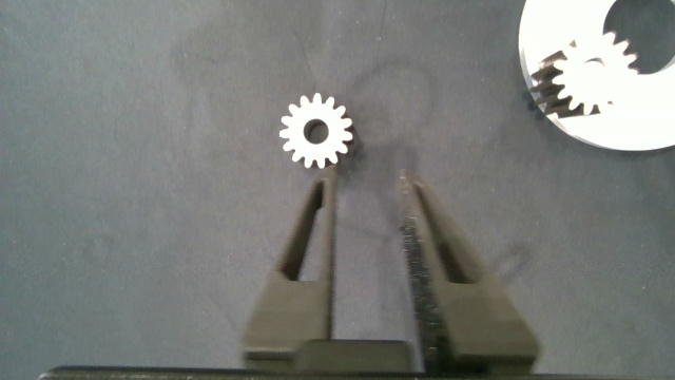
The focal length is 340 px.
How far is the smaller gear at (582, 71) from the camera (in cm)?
17.4
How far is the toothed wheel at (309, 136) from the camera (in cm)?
20.5
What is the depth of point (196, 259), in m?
0.239
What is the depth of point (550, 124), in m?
0.217
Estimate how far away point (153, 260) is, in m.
0.241
